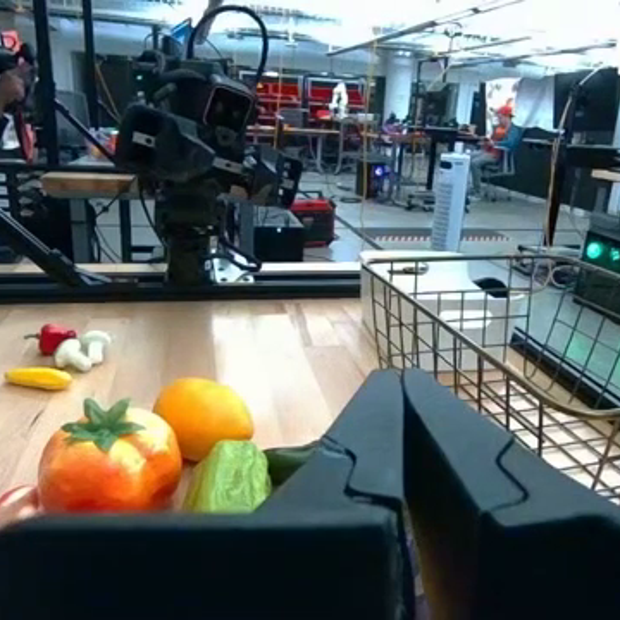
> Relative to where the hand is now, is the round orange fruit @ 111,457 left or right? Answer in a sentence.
Horizontally, the round orange fruit @ 111,457 is offset from the gripper to the left.
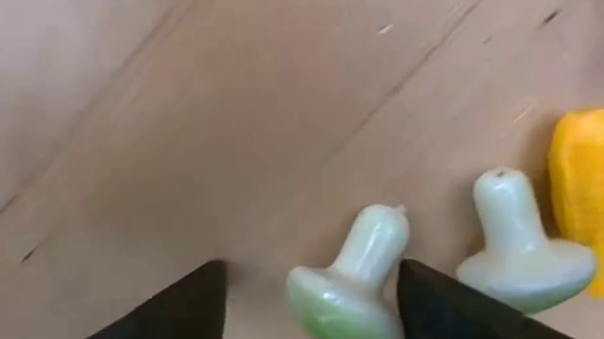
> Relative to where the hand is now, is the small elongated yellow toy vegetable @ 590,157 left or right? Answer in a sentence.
Horizontally, the small elongated yellow toy vegetable @ 590,157 is offset from the gripper to the right.
